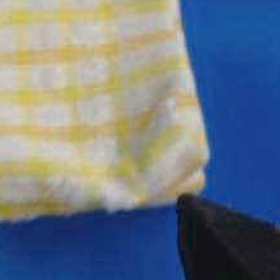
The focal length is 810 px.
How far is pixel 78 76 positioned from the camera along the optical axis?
0.250m

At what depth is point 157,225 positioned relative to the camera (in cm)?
24.8

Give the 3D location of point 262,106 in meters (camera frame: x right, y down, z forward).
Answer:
(0.040, -0.011, 0.266)

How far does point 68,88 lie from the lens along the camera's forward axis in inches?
9.75

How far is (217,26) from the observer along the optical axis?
271 millimetres

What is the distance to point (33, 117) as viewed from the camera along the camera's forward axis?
239 mm

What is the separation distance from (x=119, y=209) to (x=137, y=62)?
4.7cm

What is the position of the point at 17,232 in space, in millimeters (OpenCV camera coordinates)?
(-37, 28, 241)

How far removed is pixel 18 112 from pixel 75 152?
0.021 meters

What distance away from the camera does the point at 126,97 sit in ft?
0.810

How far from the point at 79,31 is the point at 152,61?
2.5cm

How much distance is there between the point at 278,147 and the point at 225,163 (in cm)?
1.8

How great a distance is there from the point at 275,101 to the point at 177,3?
45 mm

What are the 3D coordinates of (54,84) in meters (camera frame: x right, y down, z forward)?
(-0.026, -0.017, 0.247)

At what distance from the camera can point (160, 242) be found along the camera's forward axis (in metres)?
0.248

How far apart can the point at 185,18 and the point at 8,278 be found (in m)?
0.102

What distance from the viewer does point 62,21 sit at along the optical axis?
25.5 cm

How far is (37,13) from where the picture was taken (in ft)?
0.836
